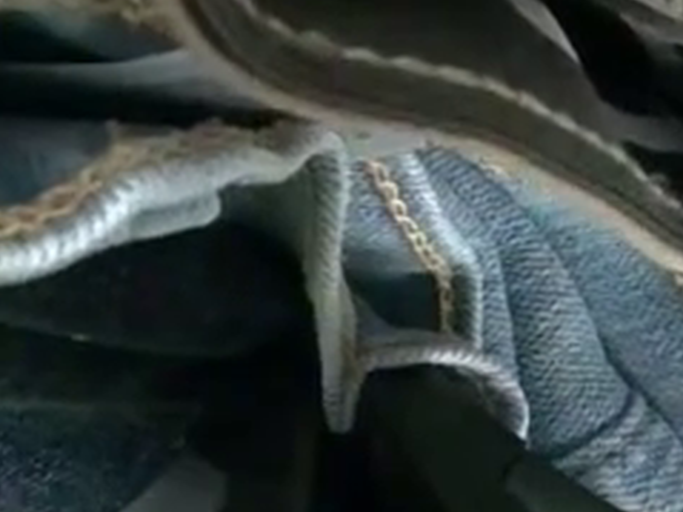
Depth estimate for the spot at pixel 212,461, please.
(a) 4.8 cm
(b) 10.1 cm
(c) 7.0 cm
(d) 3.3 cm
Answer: c
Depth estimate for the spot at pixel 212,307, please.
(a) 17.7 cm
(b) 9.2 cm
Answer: b
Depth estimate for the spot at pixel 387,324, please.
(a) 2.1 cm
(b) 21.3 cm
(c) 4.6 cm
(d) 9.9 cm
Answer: d
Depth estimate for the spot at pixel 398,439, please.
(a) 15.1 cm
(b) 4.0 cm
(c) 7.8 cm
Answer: c
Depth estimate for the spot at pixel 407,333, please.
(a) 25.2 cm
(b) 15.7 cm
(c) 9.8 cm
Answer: c
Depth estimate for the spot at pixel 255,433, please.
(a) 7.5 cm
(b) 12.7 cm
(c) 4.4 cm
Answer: a
